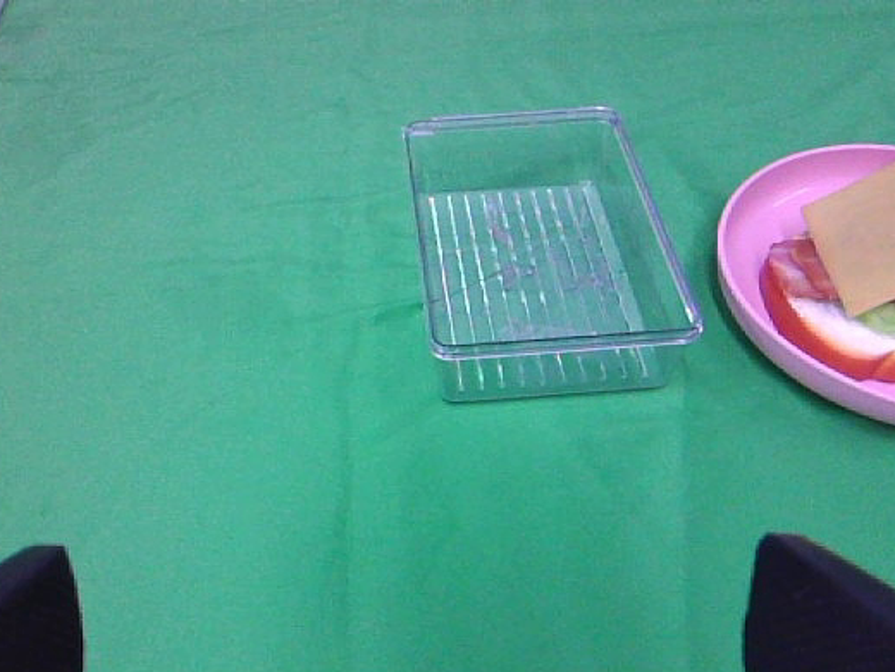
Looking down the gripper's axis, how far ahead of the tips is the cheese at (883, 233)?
35.8 cm or so.

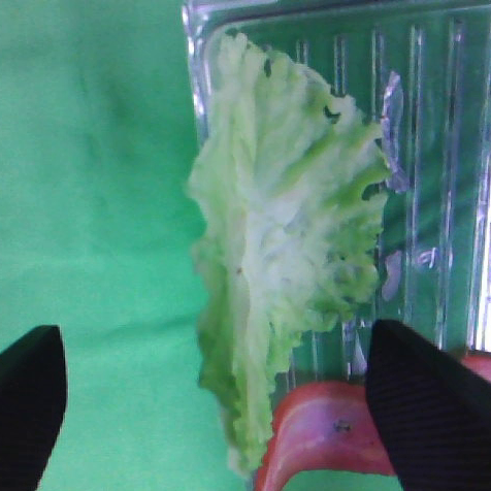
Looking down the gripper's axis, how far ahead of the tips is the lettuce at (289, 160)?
5.7 cm or so.

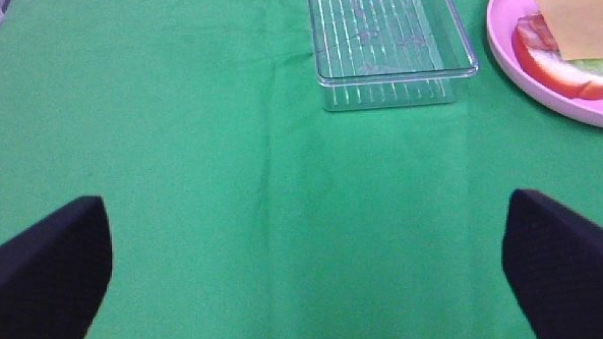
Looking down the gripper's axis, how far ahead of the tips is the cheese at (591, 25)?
35.6 cm or so.

